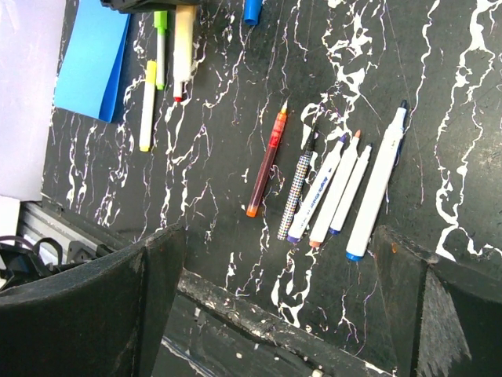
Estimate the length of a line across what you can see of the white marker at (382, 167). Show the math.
Physical size ≈ 13.8 cm
Opposite edges: (352, 260), (405, 101)
Apparent size = √((405 - 352)² + (260 - 101)²) = 168 px
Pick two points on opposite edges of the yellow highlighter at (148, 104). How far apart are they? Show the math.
Physical size ≈ 12.3 cm
Opposite edges: (144, 151), (152, 60)
Apparent size = √((152 - 144)² + (151 - 60)²) = 91 px
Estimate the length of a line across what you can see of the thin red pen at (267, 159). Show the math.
Physical size ≈ 12.3 cm
Opposite edges: (250, 216), (286, 102)
Apparent size = √((286 - 250)² + (216 - 102)²) = 120 px
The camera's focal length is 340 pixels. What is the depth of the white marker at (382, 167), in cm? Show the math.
Depth = focal length · physical size / apparent size = 340 · 13.8 / 168 = 27.9 cm
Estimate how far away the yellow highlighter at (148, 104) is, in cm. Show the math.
Depth = focal length · physical size / apparent size = 340 · 12.3 / 91 = 46.0 cm
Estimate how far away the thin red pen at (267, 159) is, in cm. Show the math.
Depth = focal length · physical size / apparent size = 340 · 12.3 / 120 = 34.9 cm
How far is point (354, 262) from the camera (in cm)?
30.1
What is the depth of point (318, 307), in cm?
31.8
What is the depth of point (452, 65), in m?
0.264
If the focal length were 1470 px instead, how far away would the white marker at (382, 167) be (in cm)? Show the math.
Depth = focal length · physical size / apparent size = 1470 · 13.8 / 168 = 120.8 cm
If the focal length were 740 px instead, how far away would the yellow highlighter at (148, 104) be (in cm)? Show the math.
Depth = focal length · physical size / apparent size = 740 · 12.3 / 91 = 100.0 cm
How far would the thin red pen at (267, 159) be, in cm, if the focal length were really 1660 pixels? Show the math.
Depth = focal length · physical size / apparent size = 1660 · 12.3 / 120 = 170.2 cm
